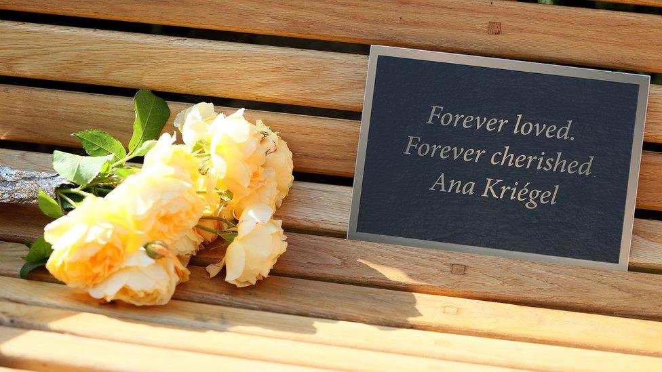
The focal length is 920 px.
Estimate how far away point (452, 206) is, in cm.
92.5
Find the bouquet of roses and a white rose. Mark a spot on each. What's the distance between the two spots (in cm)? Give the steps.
Bouquet of roses: at (164, 203), depth ≈ 74.9 cm
White rose: at (142, 280), depth ≈ 74.7 cm
Gap across the image ≈ 6.5 cm
Depth gap = 74.9 − 74.7 = 0.2 cm
Total distance = √(gap across the image² + depth gap²) = √(6.5² + 0.2²) = 6.5 cm
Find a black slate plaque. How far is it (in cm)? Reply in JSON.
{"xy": [498, 158], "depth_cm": 92.9}
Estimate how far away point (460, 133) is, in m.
0.932
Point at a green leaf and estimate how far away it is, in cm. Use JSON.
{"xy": [148, 118], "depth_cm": 88.4}
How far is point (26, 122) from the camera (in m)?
0.983
